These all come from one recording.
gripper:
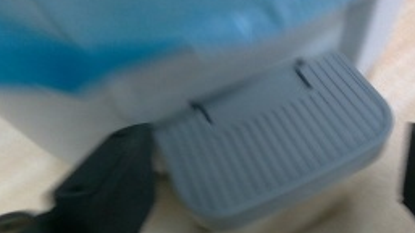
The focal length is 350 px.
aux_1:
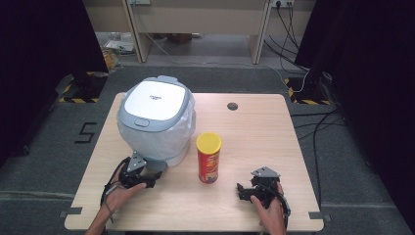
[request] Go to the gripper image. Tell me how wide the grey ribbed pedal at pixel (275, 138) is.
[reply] Roughly 2.4 in
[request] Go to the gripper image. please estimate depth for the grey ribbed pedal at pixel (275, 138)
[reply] Roughly 4.3 in
